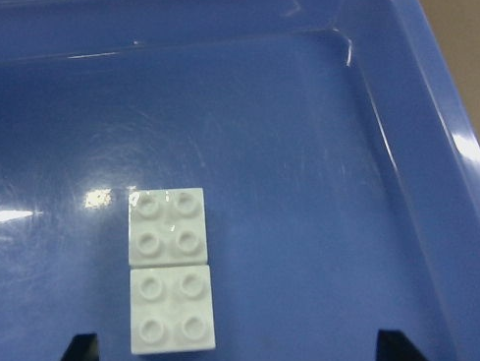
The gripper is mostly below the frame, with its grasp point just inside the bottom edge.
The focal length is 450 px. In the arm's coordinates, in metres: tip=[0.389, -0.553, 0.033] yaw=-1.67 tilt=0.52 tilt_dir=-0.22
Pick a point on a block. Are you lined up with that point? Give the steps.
Block: pixel (172, 298)
Going straight down, the gripper lands at: (225, 351)
Offset right in the image ≈ -0.022 m
Offset up in the image ≈ 0.018 m
Image right, in the arm's axes = (cos(yaw), sin(yaw)) = (cos(-1.67), sin(-1.67)) = (-0.099, -0.995)
Image up, in the arm's axes = (-sin(yaw), cos(yaw)) = (0.995, -0.099)
Move = offset right × image right + offset up × image up = -0.022 × (-0.099, -0.995) + 0.018 × (0.995, -0.099) = (0.020, 0.020) m
New position = tip + move = (0.389, -0.553) + (0.020, 0.020) = (0.409, -0.533) m
Length of the move = √(0.020² + 0.020²) = 0.028 m
Lined up (within 0.02 m)? 0.028 ≥ 0.02, so no
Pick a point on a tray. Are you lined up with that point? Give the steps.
Tray: pixel (281, 87)
Going straight down, the gripper lands at: (225, 351)
Offset right in the image ≈ 0.033 m
Offset up in the image ≈ 0.129 m
Image right, in the arm's axes = (cos(yaw), sin(yaw)) = (cos(-1.67), sin(-1.67)) = (-0.099, -0.995)
Image up, in the arm's axes = (-sin(yaw), cos(yaw)) = (0.995, -0.099)
Move = offset right × image right + offset up × image up = 0.033 × (-0.099, -0.995) + 0.129 × (0.995, -0.099) = (0.125, -0.046) m
New position = tip + move = (0.389, -0.553) + (0.125, -0.046) = (0.514, -0.599) m
Length of the move = √(0.125² + (-0.046)²) = 0.133 m
Lined up (within 0.02 m)? 0.133 ≥ 0.02, so no
